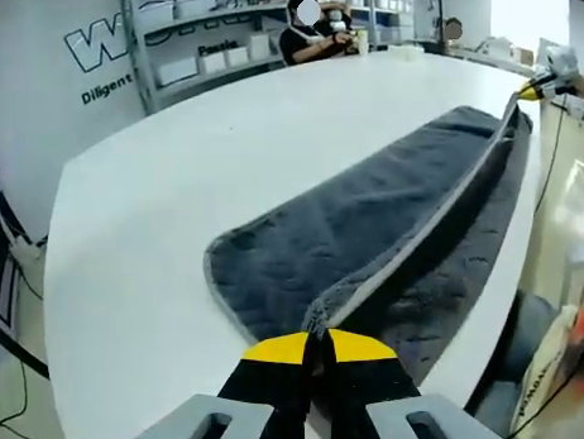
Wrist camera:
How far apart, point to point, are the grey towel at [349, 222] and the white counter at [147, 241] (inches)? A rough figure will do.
Best guess: 10 in.

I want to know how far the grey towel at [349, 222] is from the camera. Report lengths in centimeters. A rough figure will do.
Its depth is about 28 cm.

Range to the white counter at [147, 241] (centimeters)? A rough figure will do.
I'd estimate 32 cm.

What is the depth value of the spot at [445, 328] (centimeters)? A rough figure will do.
Depth: 17 cm.

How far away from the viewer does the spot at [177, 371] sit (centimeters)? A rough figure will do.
19 cm, roughly.

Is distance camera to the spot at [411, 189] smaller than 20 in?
Yes

